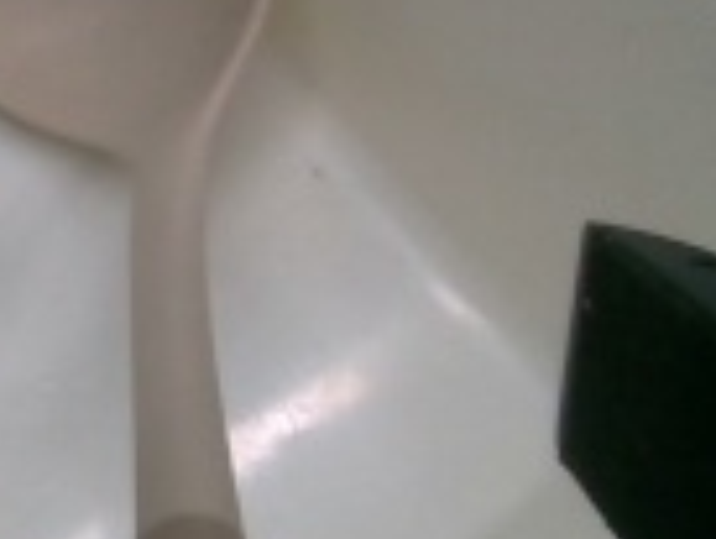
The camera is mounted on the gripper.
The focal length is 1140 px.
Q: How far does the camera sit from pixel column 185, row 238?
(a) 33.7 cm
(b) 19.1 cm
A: (b)
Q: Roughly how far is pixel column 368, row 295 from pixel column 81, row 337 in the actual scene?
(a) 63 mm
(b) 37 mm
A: (a)
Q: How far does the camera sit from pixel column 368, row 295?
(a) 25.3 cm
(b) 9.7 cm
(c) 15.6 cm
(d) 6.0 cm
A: (a)
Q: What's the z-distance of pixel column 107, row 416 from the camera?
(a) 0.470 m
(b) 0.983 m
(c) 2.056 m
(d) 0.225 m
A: (d)
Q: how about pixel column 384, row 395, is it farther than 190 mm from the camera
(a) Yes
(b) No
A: (a)
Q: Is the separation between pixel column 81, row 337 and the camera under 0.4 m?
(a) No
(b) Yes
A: (b)
